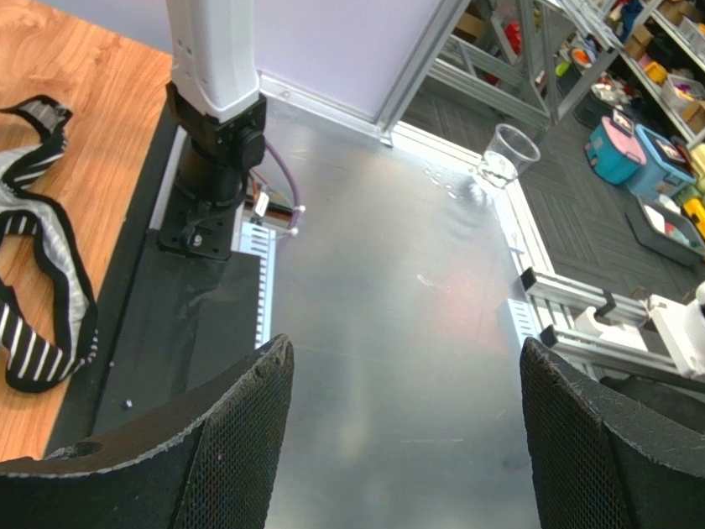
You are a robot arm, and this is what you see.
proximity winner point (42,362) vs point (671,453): Point (671,453).
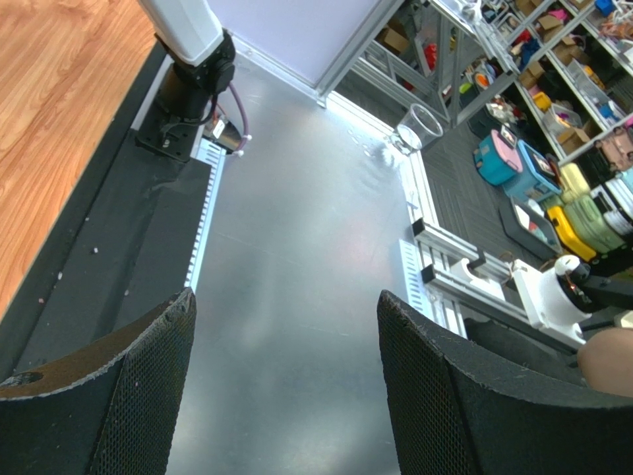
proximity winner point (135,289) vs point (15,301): Point (15,301).
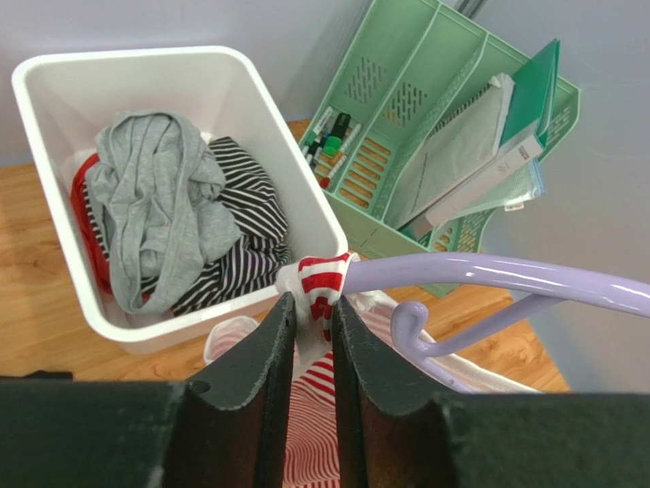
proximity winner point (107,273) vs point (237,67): Point (107,273).
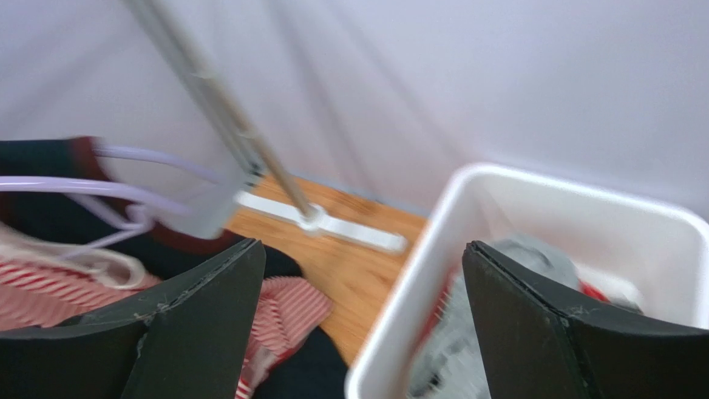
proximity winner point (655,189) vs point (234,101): Point (655,189).
